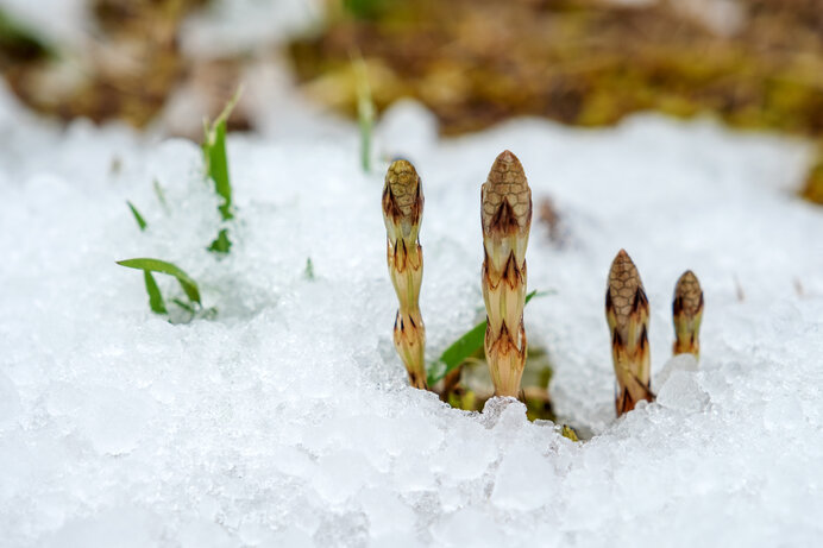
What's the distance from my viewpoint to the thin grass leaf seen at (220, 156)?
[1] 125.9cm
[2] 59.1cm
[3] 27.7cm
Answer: [3]
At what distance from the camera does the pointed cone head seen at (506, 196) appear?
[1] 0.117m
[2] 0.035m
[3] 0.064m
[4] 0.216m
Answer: [4]
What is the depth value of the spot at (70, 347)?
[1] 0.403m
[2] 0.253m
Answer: [2]
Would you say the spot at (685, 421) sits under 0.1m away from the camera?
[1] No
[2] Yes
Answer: [1]
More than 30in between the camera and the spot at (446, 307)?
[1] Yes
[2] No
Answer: [2]
